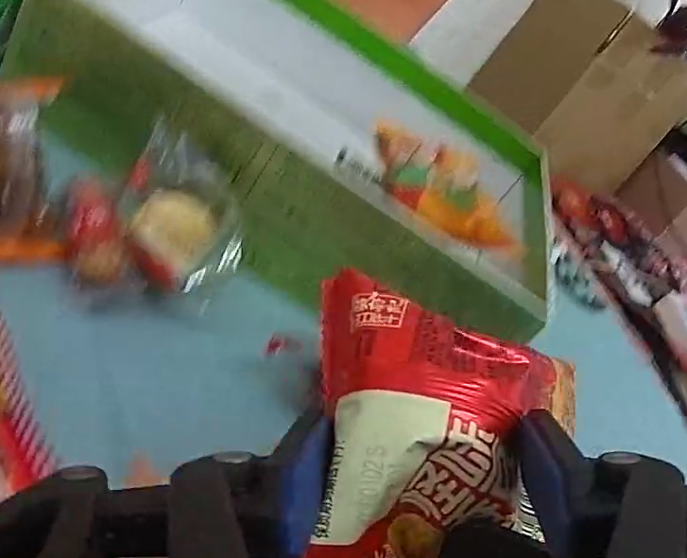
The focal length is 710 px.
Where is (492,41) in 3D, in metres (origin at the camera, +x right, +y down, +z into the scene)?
(0.202, -0.329, 0.919)

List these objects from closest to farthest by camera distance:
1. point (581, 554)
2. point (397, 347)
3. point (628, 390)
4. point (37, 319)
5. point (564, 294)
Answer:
point (581, 554) → point (397, 347) → point (37, 319) → point (628, 390) → point (564, 294)

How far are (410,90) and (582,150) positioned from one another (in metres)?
0.533

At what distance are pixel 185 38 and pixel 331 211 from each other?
22.8cm

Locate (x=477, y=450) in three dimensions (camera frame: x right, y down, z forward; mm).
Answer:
(26, 35, 137)

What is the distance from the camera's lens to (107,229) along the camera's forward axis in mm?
254

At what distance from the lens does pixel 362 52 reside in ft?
1.491

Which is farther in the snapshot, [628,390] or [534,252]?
[628,390]

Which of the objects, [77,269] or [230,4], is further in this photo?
[230,4]

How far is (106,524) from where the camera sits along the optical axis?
9.0cm

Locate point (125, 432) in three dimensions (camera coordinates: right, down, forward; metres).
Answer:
(-0.074, 0.051, 0.225)

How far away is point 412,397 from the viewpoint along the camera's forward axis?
140 millimetres

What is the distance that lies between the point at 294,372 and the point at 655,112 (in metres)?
0.804

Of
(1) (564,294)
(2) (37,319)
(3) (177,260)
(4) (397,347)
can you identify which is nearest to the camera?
(4) (397,347)

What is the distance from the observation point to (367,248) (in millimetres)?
294

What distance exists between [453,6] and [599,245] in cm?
36.1

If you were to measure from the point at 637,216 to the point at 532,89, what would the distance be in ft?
0.917

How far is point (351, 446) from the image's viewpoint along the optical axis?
5.43 inches

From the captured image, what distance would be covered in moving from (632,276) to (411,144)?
0.572 metres

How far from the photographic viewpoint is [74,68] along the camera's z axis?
28.2cm

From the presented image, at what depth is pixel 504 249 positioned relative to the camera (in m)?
0.365

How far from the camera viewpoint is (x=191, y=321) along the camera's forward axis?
278mm
